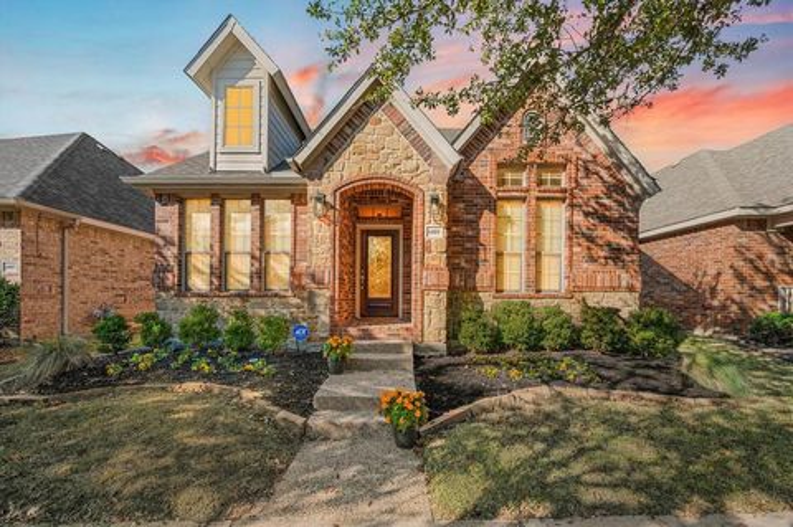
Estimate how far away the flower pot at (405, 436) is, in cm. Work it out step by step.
Edge pixels: (393, 437), (418, 437)
Real size ~ 29.0 cm
Size in pixels = 418 - 393 = 25 px
Focal length ~ 410 px
Depth = focal length * real size / size in pixels = 410 * 29.0 / 25 = 475.6 cm
